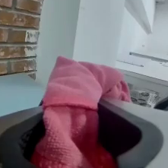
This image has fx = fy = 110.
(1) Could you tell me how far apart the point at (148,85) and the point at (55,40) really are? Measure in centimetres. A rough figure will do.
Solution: 54
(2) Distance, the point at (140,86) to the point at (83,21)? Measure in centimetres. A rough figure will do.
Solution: 50
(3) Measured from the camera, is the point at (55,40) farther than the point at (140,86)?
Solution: No
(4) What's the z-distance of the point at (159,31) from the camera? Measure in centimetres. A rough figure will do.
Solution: 393
